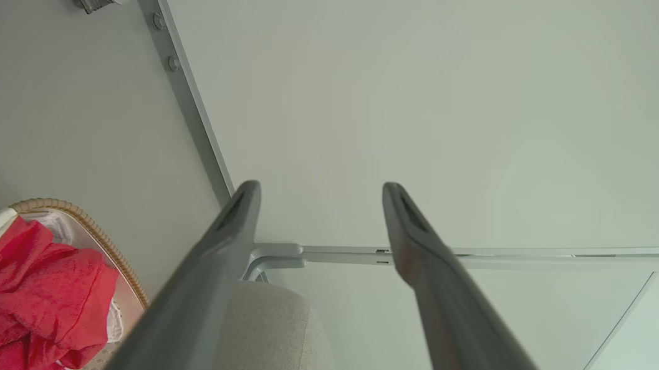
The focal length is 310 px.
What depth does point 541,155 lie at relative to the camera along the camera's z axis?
2.203 feet

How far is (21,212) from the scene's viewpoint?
272 millimetres

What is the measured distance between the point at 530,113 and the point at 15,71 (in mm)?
879

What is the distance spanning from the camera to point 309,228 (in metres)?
0.907

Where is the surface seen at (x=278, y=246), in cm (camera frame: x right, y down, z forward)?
(-15.8, 19.3, 96.3)

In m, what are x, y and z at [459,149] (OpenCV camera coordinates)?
(0.291, -0.081, 0.693)

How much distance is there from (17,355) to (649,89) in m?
1.030

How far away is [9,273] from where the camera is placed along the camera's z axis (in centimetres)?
23.5

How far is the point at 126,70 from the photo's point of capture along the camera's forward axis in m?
0.569

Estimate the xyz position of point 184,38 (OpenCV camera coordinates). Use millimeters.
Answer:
(-306, -313, 613)

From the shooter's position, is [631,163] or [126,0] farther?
[631,163]

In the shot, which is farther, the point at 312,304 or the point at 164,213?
the point at 312,304

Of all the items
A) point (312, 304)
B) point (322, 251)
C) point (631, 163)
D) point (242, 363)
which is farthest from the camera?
point (312, 304)

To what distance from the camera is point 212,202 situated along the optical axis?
2.880 feet

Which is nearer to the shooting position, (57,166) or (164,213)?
(57,166)

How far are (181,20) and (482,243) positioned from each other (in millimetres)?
918

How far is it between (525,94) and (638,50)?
0.189m

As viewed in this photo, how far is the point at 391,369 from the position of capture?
1339 mm

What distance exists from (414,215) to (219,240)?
0.055 m

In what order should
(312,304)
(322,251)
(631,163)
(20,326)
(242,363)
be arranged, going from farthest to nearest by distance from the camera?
1. (312,304)
2. (322,251)
3. (631,163)
4. (242,363)
5. (20,326)

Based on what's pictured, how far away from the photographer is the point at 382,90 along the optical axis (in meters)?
0.634

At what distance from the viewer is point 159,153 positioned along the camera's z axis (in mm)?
664

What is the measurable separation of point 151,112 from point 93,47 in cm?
16.8
